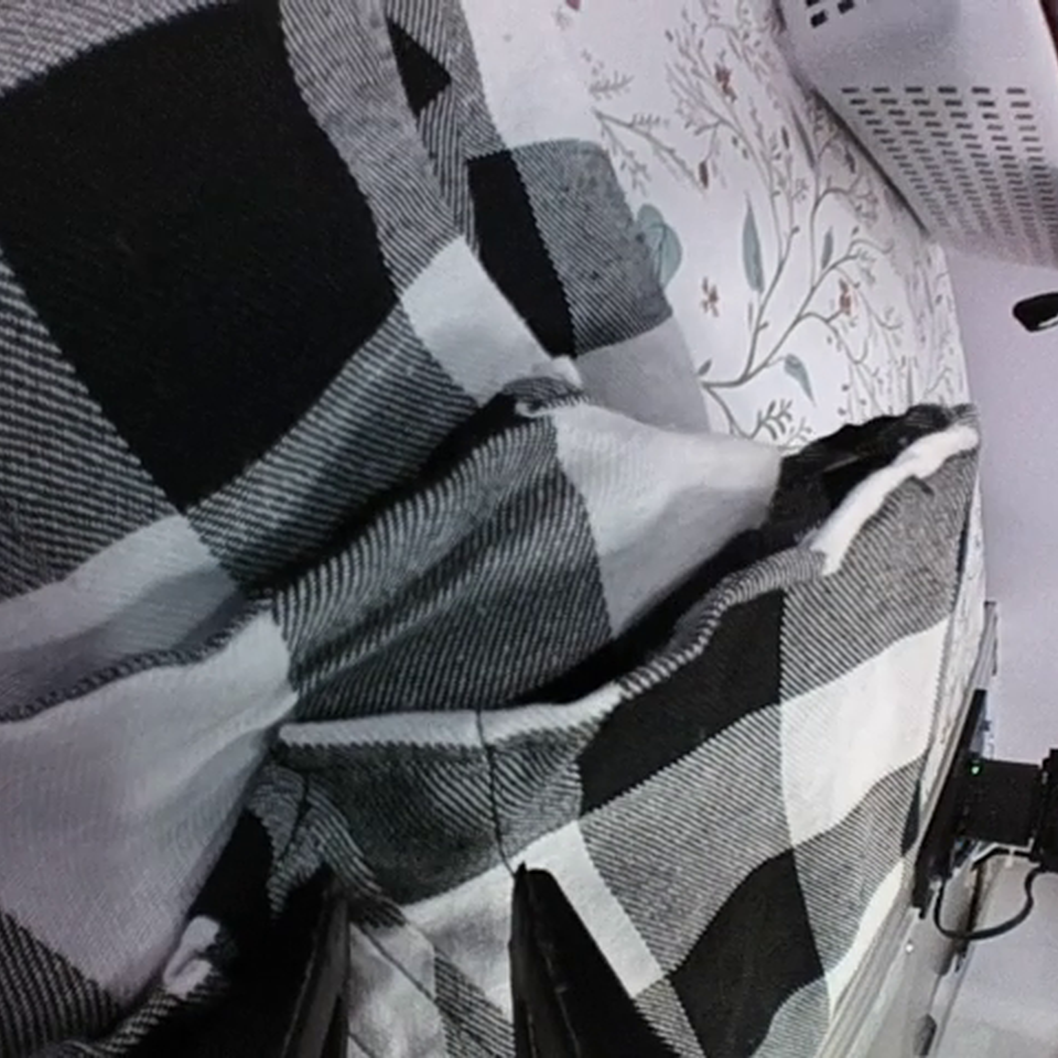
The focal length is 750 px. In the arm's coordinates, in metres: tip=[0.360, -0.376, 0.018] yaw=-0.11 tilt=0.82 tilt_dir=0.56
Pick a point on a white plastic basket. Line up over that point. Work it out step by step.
White plastic basket: pixel (946, 87)
Spot straight below the gripper: (429, 899)
Error right in the picture ≈ 0.212 m
Error up in the picture ≈ 0.215 m
Picture right, in the arm's axes = (cos(yaw), sin(yaw)) = (cos(-0.11), sin(-0.11)) = (0.994, -0.110)
Picture up, in the arm's axes = (-sin(yaw), cos(yaw)) = (0.110, 0.994)
Move = error right * picture right + error up * picture up = 0.212 * (0.994, -0.110) + 0.215 * (0.110, 0.994) = (0.234, 0.190) m
Goal = tip + move = (0.360, -0.376) + (0.234, 0.190) = (0.594, -0.186) m
Length of the move = sqrt(0.234^2 + 0.190^2) = 0.301 m
Already lined up (within 0.02 m)? 0.301 >= 0.02, so no
